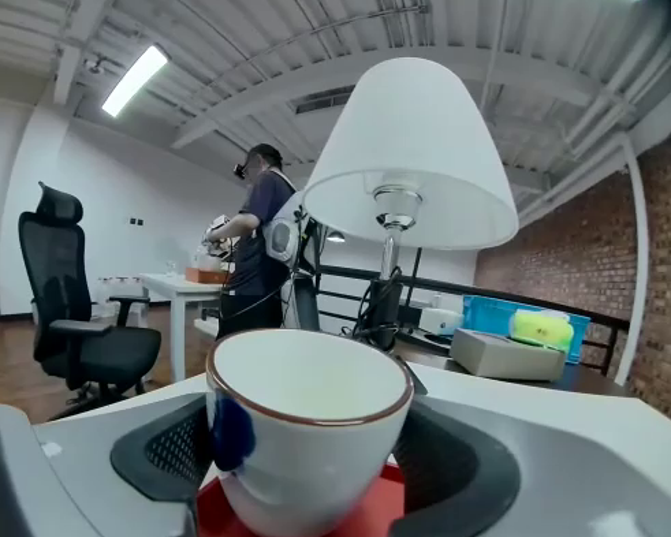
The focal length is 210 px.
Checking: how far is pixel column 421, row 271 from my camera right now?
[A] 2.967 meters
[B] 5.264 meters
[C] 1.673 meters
B
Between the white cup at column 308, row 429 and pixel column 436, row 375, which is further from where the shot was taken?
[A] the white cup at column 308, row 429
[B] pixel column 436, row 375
B
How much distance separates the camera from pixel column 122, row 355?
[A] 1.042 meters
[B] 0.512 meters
B
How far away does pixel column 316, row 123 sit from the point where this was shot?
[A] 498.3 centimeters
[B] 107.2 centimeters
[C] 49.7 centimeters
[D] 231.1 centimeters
D
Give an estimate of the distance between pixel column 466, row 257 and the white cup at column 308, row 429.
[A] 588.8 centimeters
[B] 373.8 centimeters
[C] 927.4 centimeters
A
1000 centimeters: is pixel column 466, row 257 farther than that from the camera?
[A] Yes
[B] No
B
